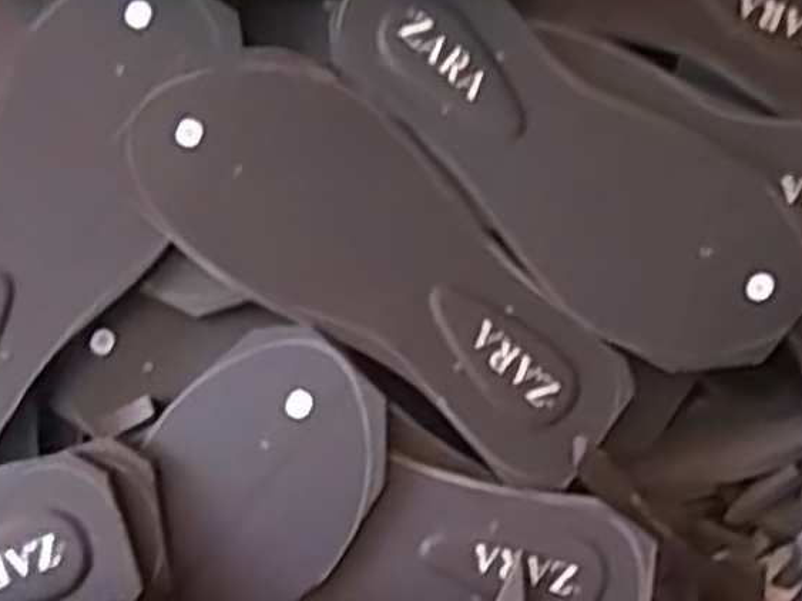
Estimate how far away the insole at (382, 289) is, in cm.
49.3
